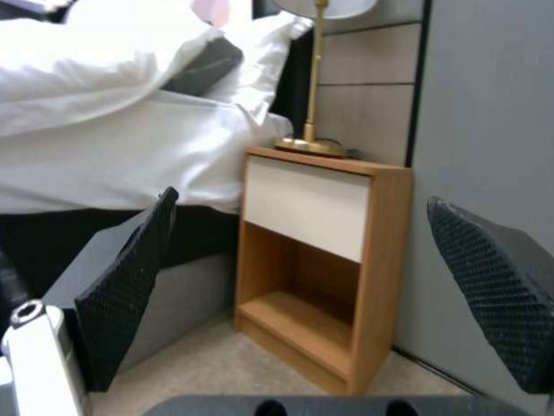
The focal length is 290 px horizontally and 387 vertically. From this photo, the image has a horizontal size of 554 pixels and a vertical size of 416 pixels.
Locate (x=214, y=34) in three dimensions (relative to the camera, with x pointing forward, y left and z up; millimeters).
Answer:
(799, 171, 354)

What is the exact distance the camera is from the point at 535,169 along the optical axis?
0.65 m

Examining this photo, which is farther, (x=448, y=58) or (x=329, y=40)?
(x=329, y=40)

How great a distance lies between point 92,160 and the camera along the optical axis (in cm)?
56.8

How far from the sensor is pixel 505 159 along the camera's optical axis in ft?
2.26

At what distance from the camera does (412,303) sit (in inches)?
33.57

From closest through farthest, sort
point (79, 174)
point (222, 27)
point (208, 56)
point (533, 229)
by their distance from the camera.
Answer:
point (79, 174), point (533, 229), point (208, 56), point (222, 27)

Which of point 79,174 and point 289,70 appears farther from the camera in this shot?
point 289,70

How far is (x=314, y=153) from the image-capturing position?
0.77 m

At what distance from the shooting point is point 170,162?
2.276 feet

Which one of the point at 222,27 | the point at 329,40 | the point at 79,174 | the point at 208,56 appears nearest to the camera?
the point at 79,174

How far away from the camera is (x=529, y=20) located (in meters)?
0.65

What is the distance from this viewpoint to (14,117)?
461mm

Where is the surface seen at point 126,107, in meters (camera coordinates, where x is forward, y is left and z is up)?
(0.599, 0.308, 0.153)

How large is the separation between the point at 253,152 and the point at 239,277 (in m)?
0.28

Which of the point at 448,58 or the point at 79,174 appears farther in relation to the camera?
the point at 448,58

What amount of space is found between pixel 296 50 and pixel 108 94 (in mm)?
680

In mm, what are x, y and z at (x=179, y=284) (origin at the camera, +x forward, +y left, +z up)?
(787, 263, -154)

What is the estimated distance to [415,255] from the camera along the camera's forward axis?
838 mm

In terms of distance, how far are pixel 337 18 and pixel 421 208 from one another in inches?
19.56

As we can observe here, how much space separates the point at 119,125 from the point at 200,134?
195 mm

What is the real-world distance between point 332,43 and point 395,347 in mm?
758

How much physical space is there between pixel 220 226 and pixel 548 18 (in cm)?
87.4
